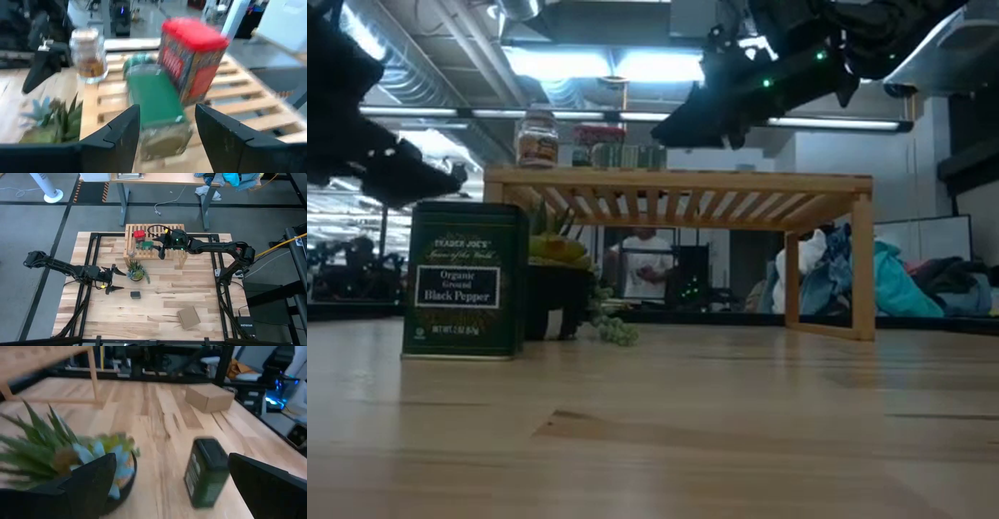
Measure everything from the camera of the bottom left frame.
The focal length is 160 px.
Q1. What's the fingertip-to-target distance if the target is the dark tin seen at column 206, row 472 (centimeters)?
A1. Approximately 8.8 centimeters.

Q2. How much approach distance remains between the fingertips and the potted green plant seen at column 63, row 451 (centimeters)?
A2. Approximately 2.5 centimeters.

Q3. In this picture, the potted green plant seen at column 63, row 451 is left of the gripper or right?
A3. Left.

